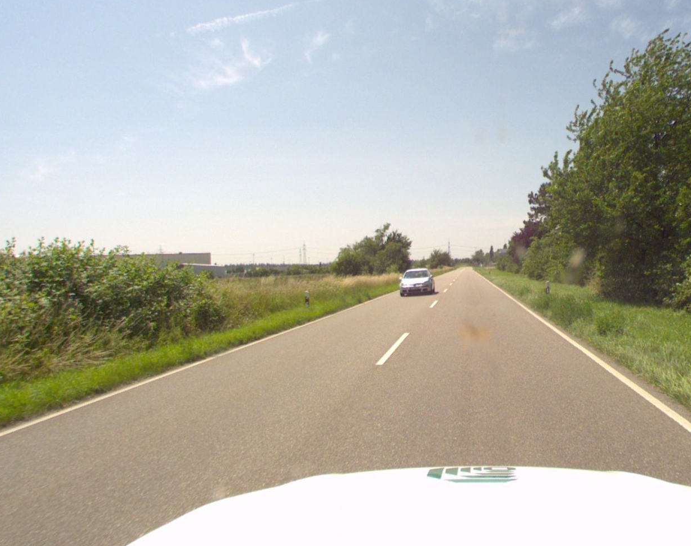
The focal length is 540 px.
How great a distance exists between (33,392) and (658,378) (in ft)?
26.4

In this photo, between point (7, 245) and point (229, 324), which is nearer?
point (7, 245)

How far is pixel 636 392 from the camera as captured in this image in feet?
18.9

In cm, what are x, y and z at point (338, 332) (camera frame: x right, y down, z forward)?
(-2, 146, 1396)

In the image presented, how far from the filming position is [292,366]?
30.6ft

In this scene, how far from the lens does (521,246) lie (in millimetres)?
66070

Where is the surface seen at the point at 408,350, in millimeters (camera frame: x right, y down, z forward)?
(1245, 1393, 9997)

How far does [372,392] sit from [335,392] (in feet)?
1.68

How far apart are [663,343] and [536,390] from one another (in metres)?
3.40

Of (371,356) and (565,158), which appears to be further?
(565,158)

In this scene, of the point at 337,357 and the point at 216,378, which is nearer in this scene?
the point at 216,378

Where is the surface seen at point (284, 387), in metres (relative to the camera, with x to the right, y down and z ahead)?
(-0.71, 1.49, 7.62)

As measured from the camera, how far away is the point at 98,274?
14041mm

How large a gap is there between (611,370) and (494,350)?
2535mm

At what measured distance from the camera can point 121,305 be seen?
1332 cm

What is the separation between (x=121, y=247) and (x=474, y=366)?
1095 centimetres

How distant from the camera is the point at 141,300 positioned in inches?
569

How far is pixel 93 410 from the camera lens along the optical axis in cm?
747

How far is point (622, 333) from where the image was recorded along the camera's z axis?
935 centimetres

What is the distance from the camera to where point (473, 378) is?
7.26 meters

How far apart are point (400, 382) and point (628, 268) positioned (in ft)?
66.0

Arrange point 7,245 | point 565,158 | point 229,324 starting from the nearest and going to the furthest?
point 7,245 < point 229,324 < point 565,158

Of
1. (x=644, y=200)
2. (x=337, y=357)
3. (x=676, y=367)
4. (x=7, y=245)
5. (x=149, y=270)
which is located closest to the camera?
(x=676, y=367)
